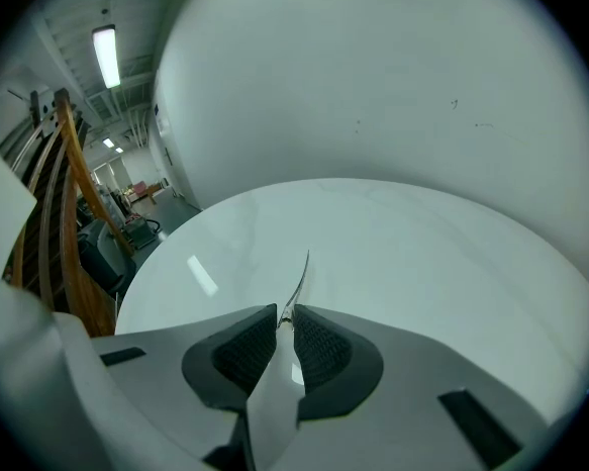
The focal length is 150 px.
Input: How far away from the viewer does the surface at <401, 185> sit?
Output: about 14.1in
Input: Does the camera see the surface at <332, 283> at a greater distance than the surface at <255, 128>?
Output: no
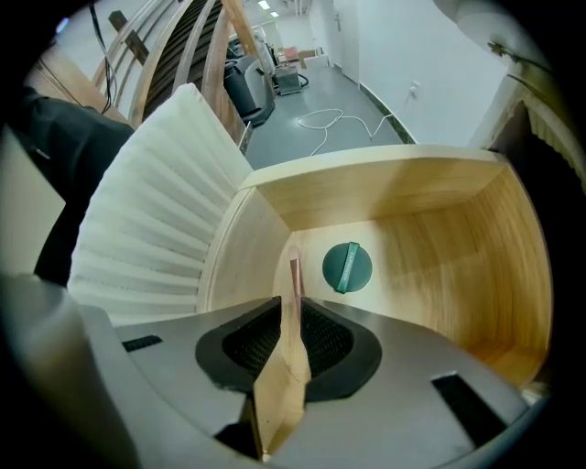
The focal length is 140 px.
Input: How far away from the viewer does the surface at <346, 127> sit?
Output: about 38.1in
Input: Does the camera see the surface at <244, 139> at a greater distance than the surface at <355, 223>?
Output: yes
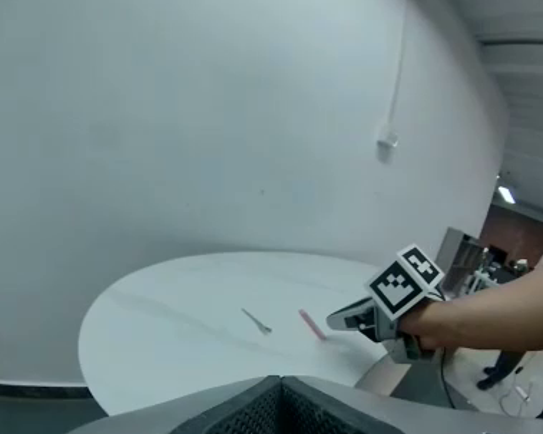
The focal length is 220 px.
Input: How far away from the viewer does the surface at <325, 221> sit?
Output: about 36.9in
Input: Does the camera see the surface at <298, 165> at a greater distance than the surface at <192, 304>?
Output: yes
